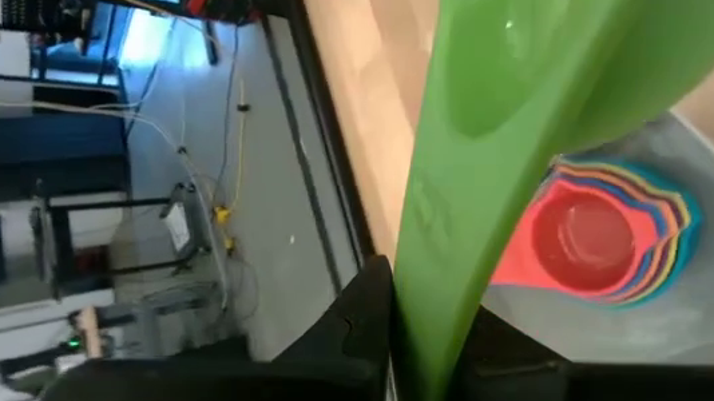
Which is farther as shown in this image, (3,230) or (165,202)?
(165,202)

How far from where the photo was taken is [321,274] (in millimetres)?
2064

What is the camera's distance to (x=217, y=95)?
285.7cm

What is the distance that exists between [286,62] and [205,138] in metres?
1.172

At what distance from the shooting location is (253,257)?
8.551ft

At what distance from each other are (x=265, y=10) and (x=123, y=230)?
12.715ft

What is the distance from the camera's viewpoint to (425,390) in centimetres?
6.9

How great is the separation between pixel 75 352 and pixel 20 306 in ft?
4.210

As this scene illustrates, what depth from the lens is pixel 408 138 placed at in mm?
428

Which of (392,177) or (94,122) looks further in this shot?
(94,122)

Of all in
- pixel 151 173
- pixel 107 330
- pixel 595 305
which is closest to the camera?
pixel 595 305

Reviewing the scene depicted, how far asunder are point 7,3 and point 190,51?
1344mm

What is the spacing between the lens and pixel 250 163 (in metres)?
2.546

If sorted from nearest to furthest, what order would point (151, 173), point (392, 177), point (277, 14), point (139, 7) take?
point (392, 177), point (277, 14), point (139, 7), point (151, 173)

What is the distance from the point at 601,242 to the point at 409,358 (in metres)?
0.216

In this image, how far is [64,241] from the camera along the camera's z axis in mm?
2867

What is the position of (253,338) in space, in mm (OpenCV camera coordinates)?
(-644, 857, 2674)

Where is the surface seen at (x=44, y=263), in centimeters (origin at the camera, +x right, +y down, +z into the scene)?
(-199.0, 40.4, 269.9)

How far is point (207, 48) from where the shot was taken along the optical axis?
9.610 ft

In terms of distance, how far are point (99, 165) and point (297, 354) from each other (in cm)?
490.7

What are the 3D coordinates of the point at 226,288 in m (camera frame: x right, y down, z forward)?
(-0.890, 0.596, 2.934)

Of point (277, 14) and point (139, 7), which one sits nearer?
point (277, 14)

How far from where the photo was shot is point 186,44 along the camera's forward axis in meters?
3.229
